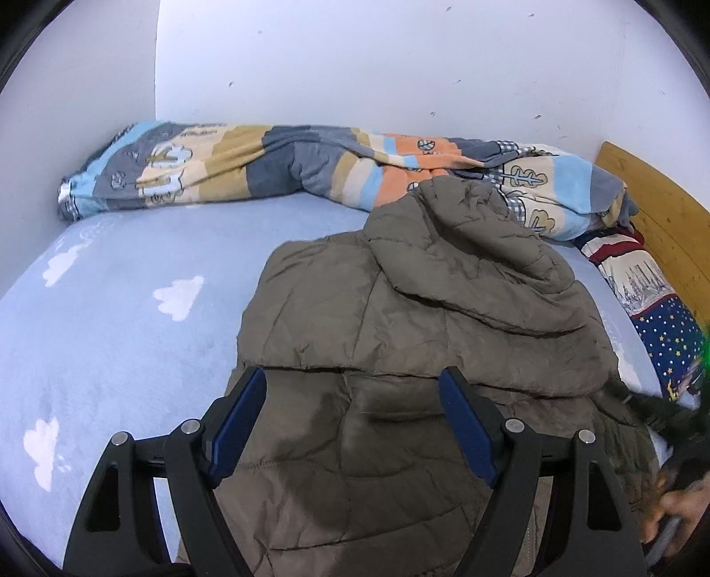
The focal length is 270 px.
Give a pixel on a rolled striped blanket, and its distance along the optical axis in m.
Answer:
(266,173), 0.484 m

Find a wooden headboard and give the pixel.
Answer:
[657, 200]

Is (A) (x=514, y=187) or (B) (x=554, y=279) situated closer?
(B) (x=554, y=279)

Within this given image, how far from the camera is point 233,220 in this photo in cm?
45.3

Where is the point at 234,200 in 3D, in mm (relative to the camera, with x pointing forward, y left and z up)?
(511, 249, 204)

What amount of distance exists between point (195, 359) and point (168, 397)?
0.169 ft

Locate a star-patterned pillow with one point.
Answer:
[657, 302]

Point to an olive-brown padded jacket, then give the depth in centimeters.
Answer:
(400, 333), 20.9 centimeters

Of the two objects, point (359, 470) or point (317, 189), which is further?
point (317, 189)

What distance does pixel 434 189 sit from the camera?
31.0cm

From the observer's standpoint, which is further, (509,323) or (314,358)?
(509,323)

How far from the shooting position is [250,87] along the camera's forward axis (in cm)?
69.0

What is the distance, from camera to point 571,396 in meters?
0.22

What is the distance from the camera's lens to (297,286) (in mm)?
253

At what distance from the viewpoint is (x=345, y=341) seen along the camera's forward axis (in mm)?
203

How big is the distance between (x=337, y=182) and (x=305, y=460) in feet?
1.56

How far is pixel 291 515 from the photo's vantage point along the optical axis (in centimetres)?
13.5

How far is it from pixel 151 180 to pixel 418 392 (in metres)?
0.64

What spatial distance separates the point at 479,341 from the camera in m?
0.22

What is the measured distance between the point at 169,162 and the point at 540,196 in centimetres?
86.6

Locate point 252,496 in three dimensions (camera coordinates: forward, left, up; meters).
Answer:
(0.137, 0.067, -0.131)
